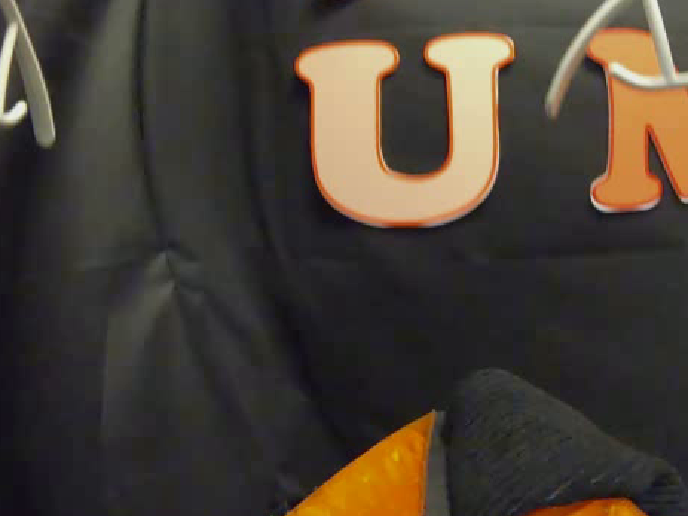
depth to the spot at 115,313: 0.676 m.
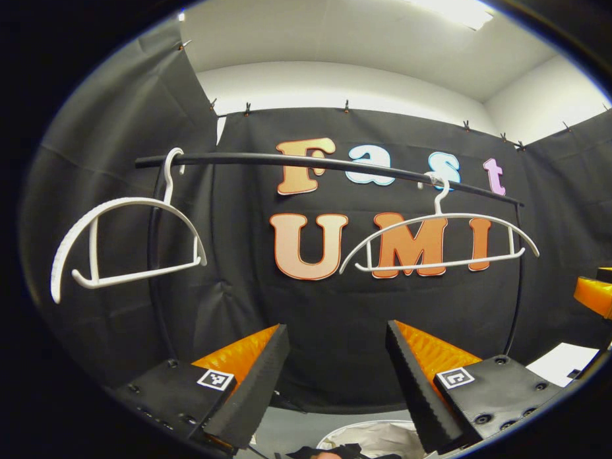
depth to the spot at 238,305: 0.904 m.
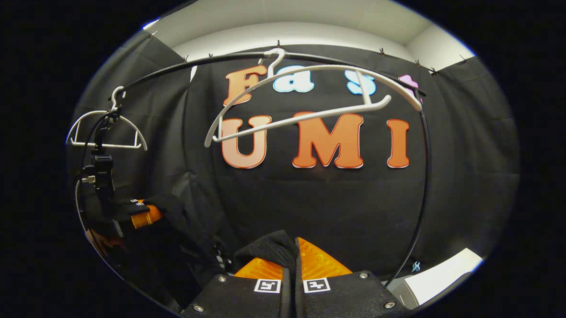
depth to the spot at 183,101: 0.816 m.
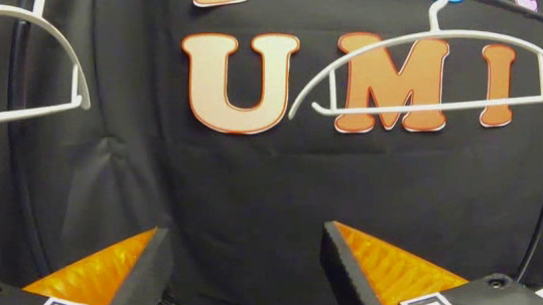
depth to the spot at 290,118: 0.837 m.
